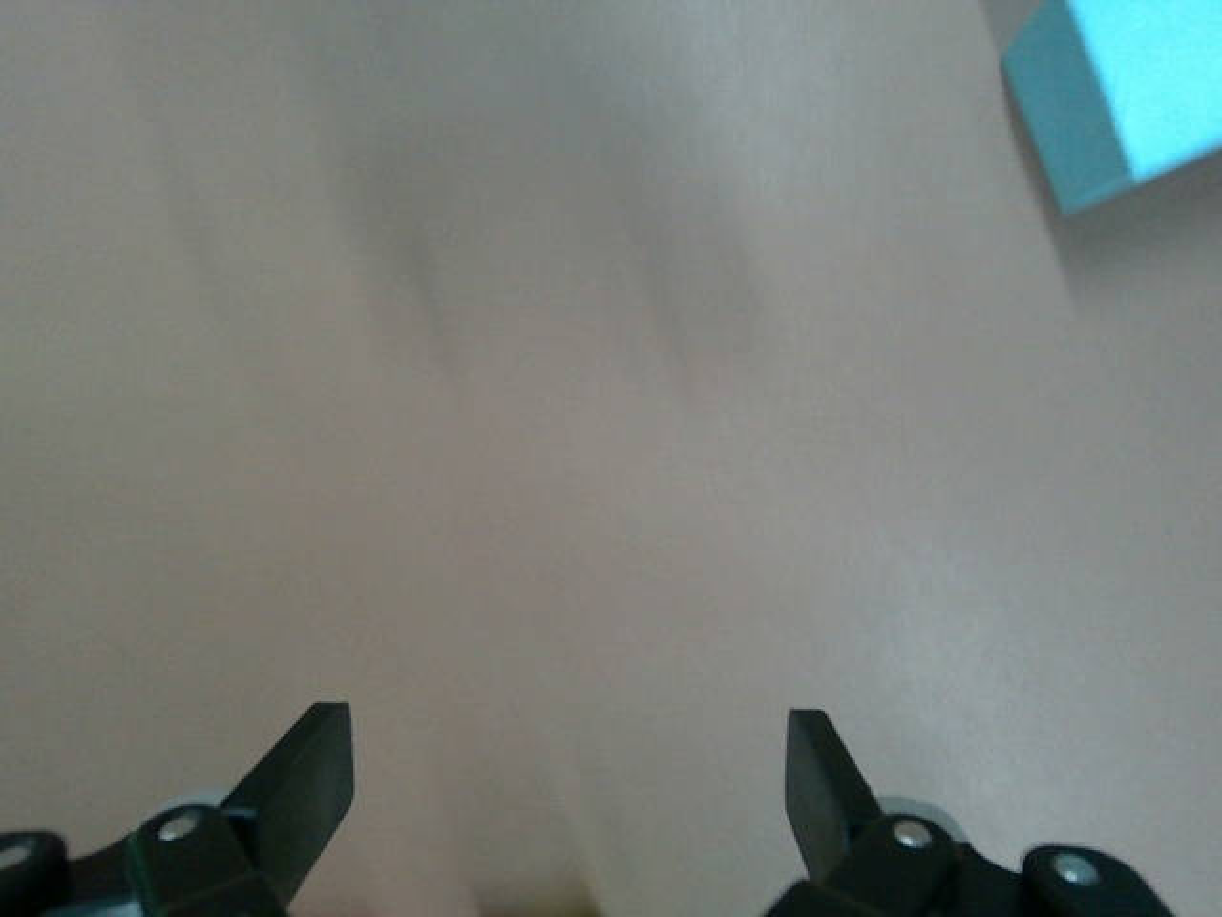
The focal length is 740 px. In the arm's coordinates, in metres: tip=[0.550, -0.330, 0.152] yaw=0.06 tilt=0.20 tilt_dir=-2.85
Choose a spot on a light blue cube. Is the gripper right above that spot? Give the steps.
Light blue cube: pixel (1125, 96)
Spot straight below the gripper: (664, 560)
Offset right in the image ≈ 0.142 m
Offset up in the image ≈ 0.157 m
Image right, in the arm's axes = (cos(yaw), sin(yaw)) = (cos(0.06), sin(0.06)) = (0.998, 0.060)
Image up, in the arm's axes = (-sin(yaw), cos(yaw)) = (-0.060, 0.998)
Move = offset right · image right + offset up · image up = 0.142 · (0.998, 0.060) + 0.157 · (-0.060, 0.998) = (0.132, 0.165) m
Target = tip + move = (0.550, -0.330) + (0.132, 0.165) = (0.682, -0.165) m
Length of the move = √(0.132² + 0.165²) = 0.211 m
Lined up (within 0.02 m)? 0.211 ≥ 0.02, so no
